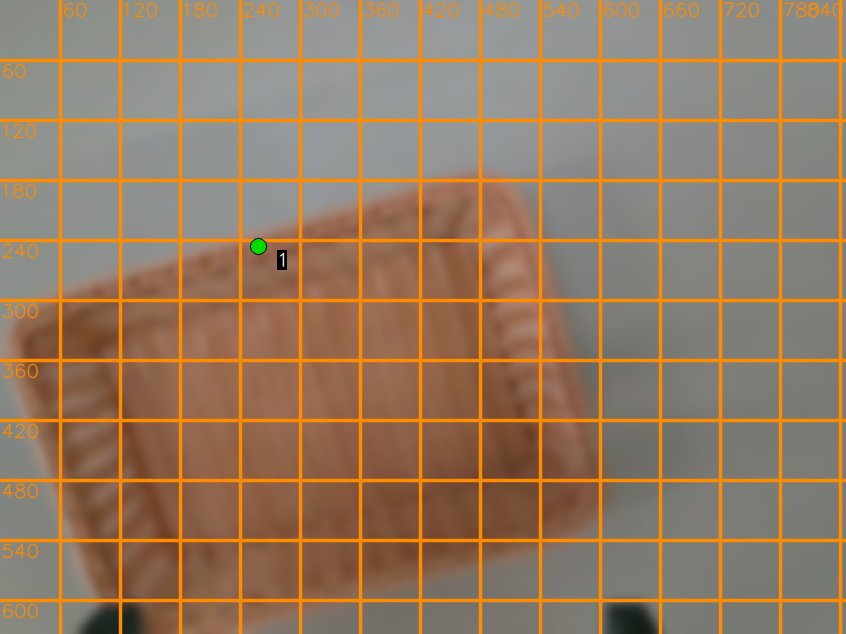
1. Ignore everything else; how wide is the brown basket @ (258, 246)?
24.1 cm
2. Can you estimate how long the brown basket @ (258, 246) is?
34.3 cm
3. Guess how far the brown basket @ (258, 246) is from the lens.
48.6 cm
